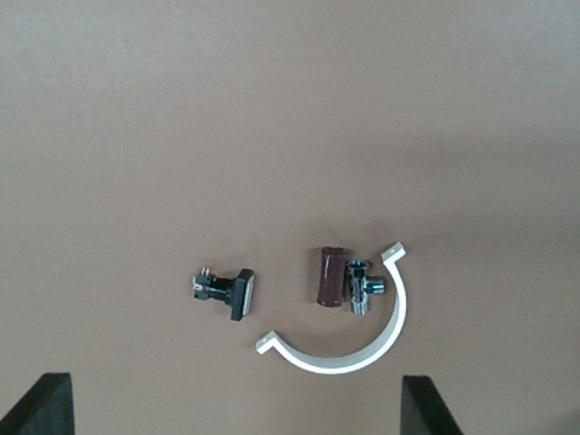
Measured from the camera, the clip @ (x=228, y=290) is sixty-one centimetres away.
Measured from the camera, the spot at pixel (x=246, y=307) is sixty-two centimetres away.
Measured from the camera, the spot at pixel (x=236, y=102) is fifty-nine centimetres away.
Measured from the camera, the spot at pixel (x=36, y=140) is fifty-nine centimetres away.
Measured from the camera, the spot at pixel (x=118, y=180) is sixty centimetres away.
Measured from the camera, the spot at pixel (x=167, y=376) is sixty-six centimetres away.
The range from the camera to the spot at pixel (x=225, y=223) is sixty-two centimetres.
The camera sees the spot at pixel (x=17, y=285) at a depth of sixty-three centimetres.
